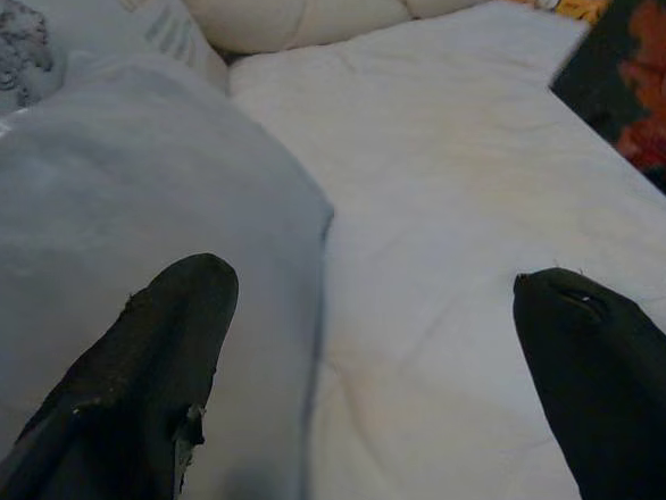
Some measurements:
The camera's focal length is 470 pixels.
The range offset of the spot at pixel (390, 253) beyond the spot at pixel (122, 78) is 14.7 centimetres.
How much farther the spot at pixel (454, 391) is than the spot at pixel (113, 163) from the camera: 10.6 centimetres.
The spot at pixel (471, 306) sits 36.9 centimetres from the camera.
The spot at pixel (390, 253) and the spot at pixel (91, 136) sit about 28.3 centimetres from each other.
